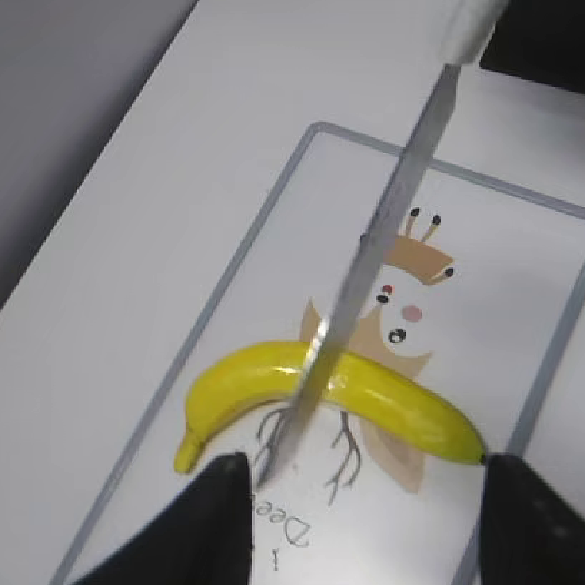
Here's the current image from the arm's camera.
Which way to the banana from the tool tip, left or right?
left
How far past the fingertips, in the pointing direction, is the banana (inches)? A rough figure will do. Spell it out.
eleven inches
